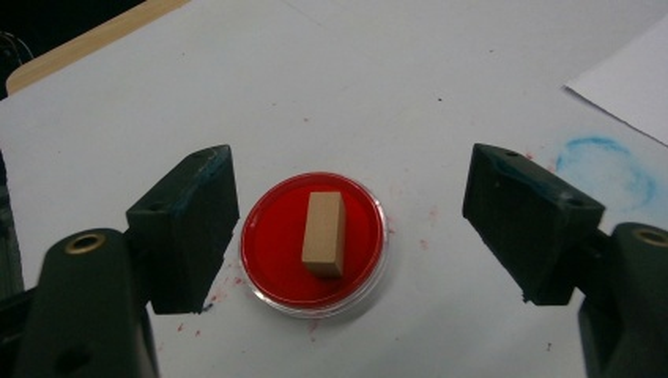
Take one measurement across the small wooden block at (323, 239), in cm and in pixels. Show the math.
Actual size ≈ 3.9 cm
Edges: (322, 276), (326, 193)
Apparent size = √((326 − 322)² + (276 − 193)²) = 83 px
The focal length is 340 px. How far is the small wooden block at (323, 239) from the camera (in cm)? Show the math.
Distance from the camera = focal length × actual size / apparent size = 340 × 3.9 / 83 = 16.0 cm
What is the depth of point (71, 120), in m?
0.285
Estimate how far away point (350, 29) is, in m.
0.285
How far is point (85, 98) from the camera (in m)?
0.298
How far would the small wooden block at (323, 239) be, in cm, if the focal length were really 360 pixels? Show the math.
Distance from the camera = focal length × actual size / apparent size = 360 × 3.9 / 83 = 16.9 cm
